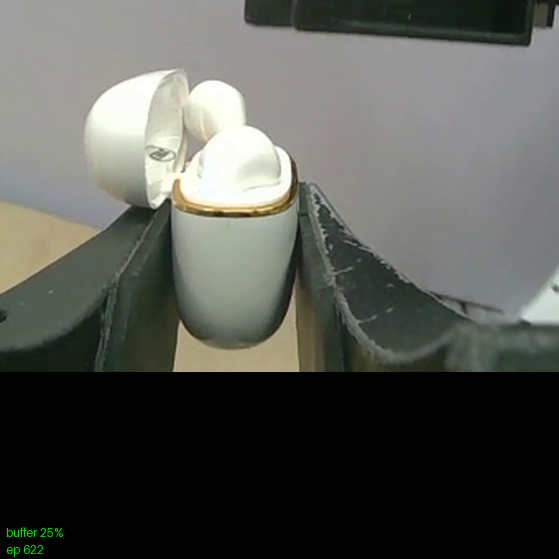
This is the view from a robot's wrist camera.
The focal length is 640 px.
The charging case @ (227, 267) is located 41 millimeters from the end effector's fingertips.
